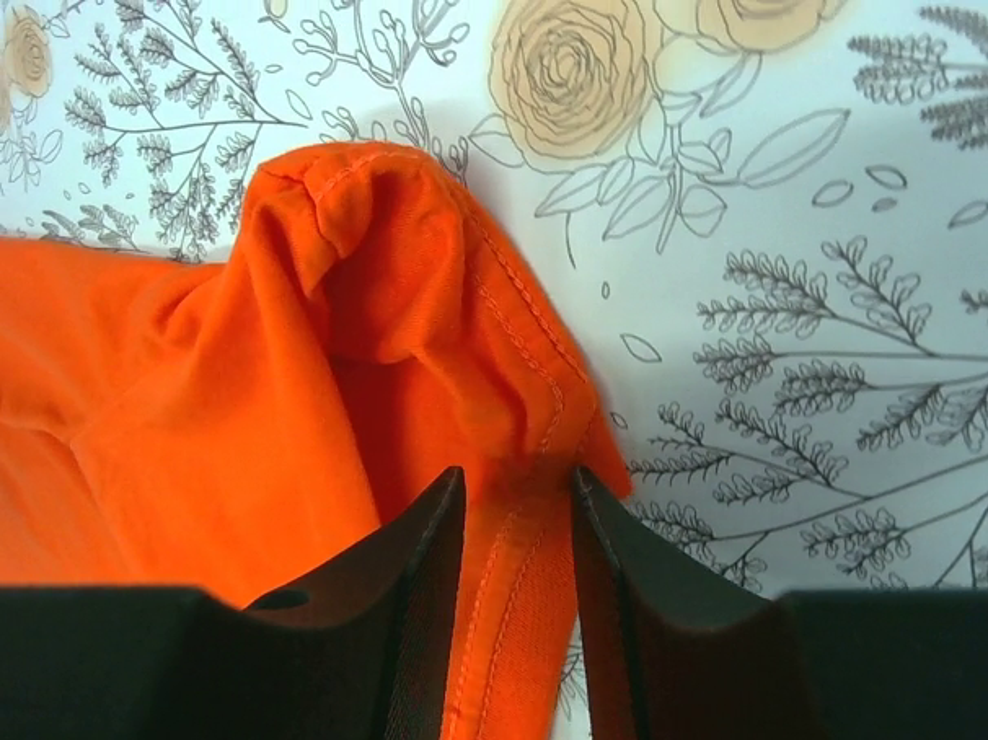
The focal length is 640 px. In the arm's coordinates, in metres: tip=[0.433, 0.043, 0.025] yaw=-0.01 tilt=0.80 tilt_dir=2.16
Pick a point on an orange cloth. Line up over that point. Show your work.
Orange cloth: pixel (212, 424)
Going straight down, the gripper lands at: (524, 475)
Gap right in the image ≈ -0.112 m
Gap up in the image ≈ -0.002 m
Image right, in the arm's axes = (cos(yaw), sin(yaw)) = (cos(-0.01), sin(-0.01)) = (1.000, -0.010)
Image up, in the arm's axes = (-sin(yaw), cos(yaw)) = (0.010, 1.000)
Move = gap right * image right + gap up * image up = -0.112 * (1.000, -0.010) + (-0.002) * (0.010, 1.000) = (-0.112, -0.001) m
New position = tip + move = (0.433, 0.043) + (-0.112, -0.001) = (0.321, 0.042) m
Distance to move = sqrt((-0.112)^2 + (-0.001)^2) = 0.112 m
Lined up already (within 0.02 m)? 0.112 >= 0.02, so no
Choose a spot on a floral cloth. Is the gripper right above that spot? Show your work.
Floral cloth: pixel (770, 202)
Going straight down, the gripper lands at: (524, 475)
Gap right in the image ≈ 0.049 m
Gap up in the image ≈ 0.060 m
Image right, in the arm's axes = (cos(yaw), sin(yaw)) = (cos(-0.01), sin(-0.01)) = (1.000, -0.010)
Image up, in the arm's axes = (-sin(yaw), cos(yaw)) = (0.010, 1.000)
Move = gap right * image right + gap up * image up = 0.049 * (1.000, -0.010) + 0.060 * (0.010, 1.000) = (0.050, 0.060) m
New position = tip + move = (0.433, 0.043) + (0.050, 0.060) = (0.483, 0.103) m
Distance to move = sqrt(0.050^2 + 0.060^2) = 0.078 m
Lined up (within 0.02 m)? 0.078 >= 0.02, so no
